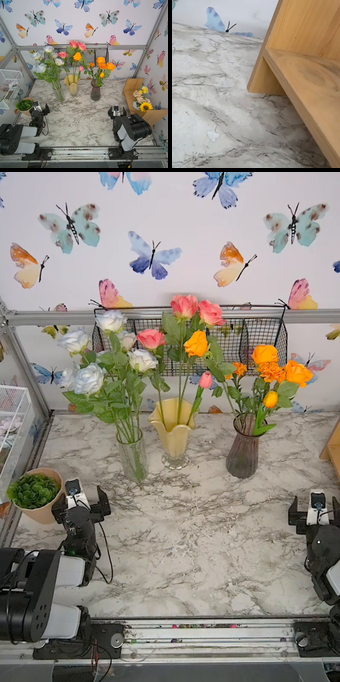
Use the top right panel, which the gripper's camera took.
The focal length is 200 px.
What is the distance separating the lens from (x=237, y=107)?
0.996 feet

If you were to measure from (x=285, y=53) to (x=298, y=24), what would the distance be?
41mm

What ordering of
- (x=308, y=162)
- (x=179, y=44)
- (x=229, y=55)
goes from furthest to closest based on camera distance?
1. (x=229, y=55)
2. (x=179, y=44)
3. (x=308, y=162)

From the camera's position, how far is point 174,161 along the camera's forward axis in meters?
0.198

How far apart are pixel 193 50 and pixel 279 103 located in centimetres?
18.8

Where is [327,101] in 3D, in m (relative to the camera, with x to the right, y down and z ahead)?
(0.075, 0.018, 0.243)

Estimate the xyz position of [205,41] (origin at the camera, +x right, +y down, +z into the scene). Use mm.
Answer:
(-113, -86, 434)

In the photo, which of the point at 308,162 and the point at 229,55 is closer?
the point at 308,162

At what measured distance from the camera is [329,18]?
0.310m

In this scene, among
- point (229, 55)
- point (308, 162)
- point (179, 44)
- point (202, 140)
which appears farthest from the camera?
point (229, 55)

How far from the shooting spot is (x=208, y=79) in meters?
0.331

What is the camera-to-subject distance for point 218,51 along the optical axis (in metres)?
0.418

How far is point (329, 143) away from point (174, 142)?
15.5 cm

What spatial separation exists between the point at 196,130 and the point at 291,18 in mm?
187

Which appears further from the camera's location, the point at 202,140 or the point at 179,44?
the point at 179,44

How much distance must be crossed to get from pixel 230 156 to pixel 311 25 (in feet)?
0.658

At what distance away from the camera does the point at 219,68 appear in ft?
1.219

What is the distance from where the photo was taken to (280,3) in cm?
27.4

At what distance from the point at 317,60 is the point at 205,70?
7.14 inches

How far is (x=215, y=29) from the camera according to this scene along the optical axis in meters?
0.515

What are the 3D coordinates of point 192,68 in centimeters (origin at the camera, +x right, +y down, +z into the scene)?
(-11.1, -2.6, 34.0)

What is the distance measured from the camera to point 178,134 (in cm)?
22.6
